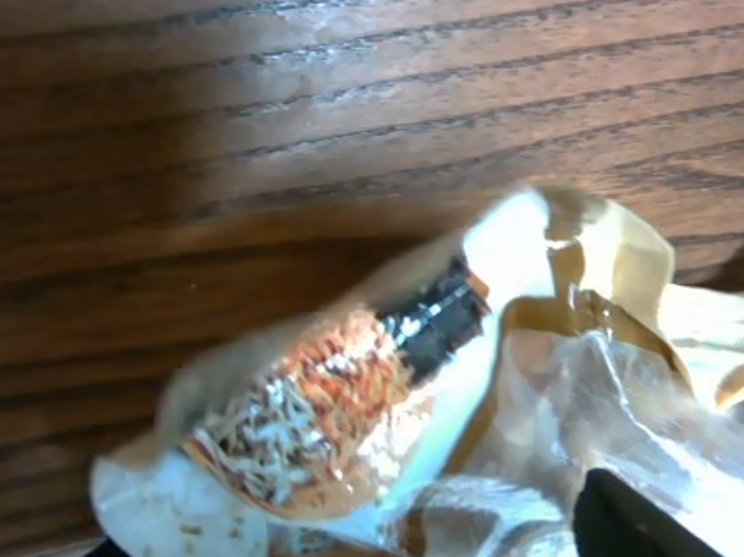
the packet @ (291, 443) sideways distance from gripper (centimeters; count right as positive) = -1.3
